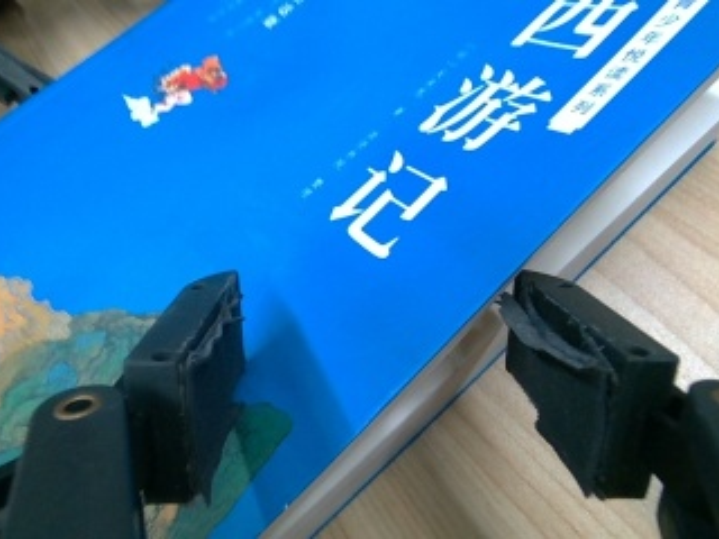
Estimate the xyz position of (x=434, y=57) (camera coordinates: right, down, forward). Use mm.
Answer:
(18, -51, 119)

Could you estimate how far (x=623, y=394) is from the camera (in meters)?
0.064

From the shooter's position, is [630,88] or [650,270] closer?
[630,88]

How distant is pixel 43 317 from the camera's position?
4.82 inches

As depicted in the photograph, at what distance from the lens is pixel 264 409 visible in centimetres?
8.4

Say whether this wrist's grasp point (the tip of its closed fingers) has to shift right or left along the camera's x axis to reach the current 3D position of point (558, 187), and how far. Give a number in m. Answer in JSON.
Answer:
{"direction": "right", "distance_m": 0.032}

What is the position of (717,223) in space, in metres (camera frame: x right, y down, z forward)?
(0.098, -0.013, 0.138)

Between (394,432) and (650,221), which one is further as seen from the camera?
(650,221)

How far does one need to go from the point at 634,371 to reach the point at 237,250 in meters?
0.074

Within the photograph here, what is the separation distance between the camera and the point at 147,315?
10.1cm

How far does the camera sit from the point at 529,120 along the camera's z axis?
97mm

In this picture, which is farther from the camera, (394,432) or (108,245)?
(108,245)

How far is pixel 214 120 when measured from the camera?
0.443ft

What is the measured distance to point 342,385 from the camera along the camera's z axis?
0.271 ft

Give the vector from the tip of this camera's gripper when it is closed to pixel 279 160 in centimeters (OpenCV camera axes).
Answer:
(-2.3, -3.3, 0.4)

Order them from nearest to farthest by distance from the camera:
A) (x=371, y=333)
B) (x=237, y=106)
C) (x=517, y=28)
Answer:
(x=371, y=333)
(x=517, y=28)
(x=237, y=106)

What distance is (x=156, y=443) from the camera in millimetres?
64

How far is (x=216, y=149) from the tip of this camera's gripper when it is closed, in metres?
0.058

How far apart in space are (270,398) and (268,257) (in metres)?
0.029

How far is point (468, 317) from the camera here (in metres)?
0.082

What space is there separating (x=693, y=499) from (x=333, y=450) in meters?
0.048

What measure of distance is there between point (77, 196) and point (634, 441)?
0.454 feet

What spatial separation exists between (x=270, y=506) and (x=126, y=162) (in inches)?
4.03

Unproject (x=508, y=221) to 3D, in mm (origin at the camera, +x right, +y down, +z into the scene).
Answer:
(26, -9, 88)

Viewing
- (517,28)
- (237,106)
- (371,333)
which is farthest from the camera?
(237,106)

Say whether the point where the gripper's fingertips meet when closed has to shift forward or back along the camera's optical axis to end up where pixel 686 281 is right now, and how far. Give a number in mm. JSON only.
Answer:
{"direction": "forward", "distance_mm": 20}

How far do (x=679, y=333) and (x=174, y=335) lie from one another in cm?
12.3
